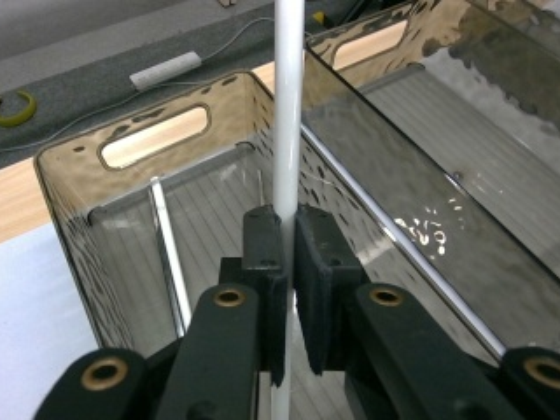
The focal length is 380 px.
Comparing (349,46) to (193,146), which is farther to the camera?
(349,46)

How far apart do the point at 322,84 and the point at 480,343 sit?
0.658 ft

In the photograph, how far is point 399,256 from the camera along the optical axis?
20.5 cm

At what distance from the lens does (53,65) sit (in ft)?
4.56

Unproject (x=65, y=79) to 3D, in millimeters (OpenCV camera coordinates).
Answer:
(-798, -486, 1353)

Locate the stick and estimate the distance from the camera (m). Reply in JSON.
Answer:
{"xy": [287, 105], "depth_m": 0.083}

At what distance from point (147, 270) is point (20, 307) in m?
0.09

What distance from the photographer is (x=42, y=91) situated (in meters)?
1.31

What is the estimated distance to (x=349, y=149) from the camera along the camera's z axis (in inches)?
11.89

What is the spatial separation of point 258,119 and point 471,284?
0.19 m

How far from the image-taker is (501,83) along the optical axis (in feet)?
1.10

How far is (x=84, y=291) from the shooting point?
0.595ft

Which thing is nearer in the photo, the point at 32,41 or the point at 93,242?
the point at 93,242

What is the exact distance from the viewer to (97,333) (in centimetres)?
17.1

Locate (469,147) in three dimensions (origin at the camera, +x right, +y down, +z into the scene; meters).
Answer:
(0.163, -0.054, 0.340)

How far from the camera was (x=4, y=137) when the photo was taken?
1192 millimetres

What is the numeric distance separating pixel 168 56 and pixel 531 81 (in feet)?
4.53

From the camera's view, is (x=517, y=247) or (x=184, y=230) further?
(x=184, y=230)

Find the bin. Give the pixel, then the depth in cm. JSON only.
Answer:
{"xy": [67, 228], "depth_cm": 21.2}
